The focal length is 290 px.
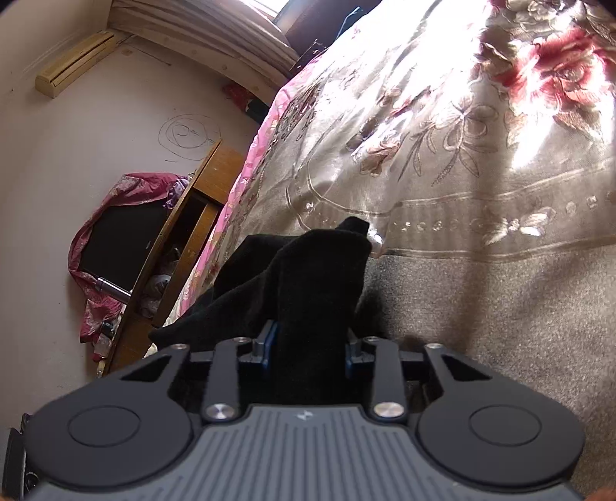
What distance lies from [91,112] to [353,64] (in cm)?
201.2

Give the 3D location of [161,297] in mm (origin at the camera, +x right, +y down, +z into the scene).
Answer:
(-601, 151, 1088)

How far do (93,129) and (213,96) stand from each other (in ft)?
3.375

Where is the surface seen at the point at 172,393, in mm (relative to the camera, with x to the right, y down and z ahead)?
(-34, 34, 62)

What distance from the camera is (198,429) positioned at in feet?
0.166

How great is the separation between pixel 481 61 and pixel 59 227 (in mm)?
1884

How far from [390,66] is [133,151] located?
1863 millimetres

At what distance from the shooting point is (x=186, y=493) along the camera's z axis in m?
0.032

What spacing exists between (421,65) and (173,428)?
1.065ft

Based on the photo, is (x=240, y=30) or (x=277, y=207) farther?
(x=240, y=30)

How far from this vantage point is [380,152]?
0.715 feet

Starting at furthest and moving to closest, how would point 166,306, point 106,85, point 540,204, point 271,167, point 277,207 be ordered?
1. point 106,85
2. point 166,306
3. point 271,167
4. point 277,207
5. point 540,204

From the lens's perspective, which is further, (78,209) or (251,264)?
(78,209)

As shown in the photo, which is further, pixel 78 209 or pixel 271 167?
pixel 78 209

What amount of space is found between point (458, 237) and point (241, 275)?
0.480ft

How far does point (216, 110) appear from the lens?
2.016 m

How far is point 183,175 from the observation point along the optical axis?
5.745ft

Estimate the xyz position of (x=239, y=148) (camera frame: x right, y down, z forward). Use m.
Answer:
(-0.506, -0.870, 2.066)

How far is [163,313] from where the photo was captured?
1.064 meters

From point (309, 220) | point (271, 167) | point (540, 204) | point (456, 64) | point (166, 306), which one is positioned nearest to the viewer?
point (540, 204)

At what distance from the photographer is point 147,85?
66.73 inches

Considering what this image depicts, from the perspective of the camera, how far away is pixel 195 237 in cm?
119.3

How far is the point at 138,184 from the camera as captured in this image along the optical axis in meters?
1.415
